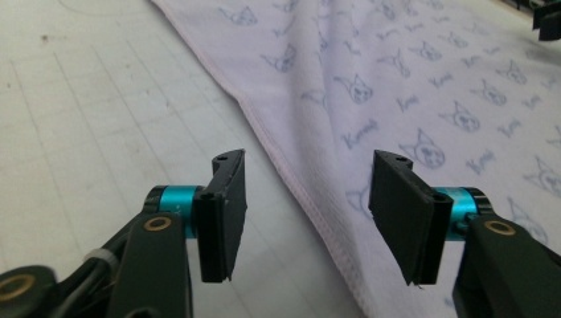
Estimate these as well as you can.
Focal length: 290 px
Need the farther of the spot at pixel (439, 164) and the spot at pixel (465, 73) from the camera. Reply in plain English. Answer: My answer is the spot at pixel (465, 73).
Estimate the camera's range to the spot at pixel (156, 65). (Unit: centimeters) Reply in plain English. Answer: Depth: 17.3 centimeters.
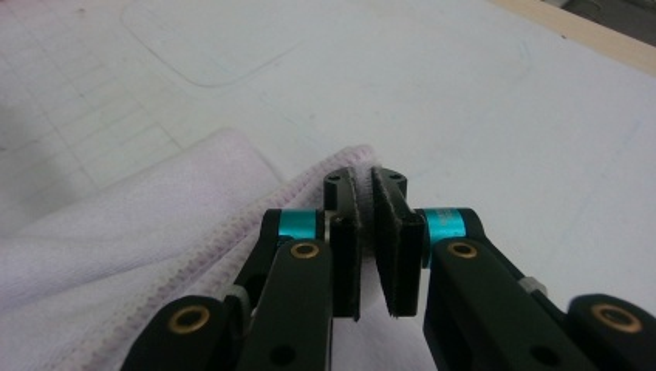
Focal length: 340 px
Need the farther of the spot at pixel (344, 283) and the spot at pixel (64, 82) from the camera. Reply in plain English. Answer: My answer is the spot at pixel (64, 82).
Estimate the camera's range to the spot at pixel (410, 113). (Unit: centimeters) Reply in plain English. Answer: Depth: 20.9 centimeters.
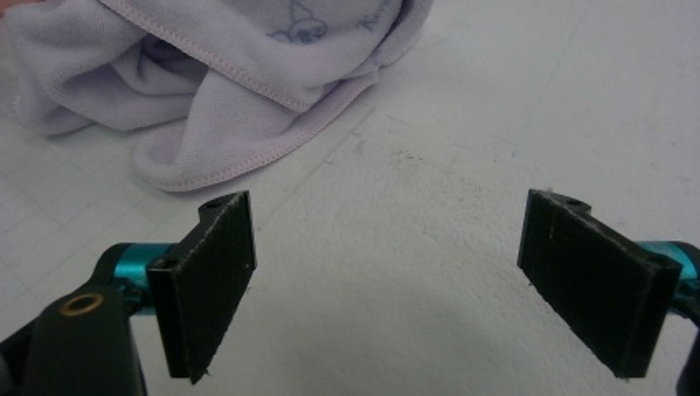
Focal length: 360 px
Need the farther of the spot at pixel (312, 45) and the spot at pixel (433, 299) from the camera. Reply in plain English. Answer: My answer is the spot at pixel (312, 45).
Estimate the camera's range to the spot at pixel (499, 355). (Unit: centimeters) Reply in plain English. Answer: Depth: 11.6 centimeters.
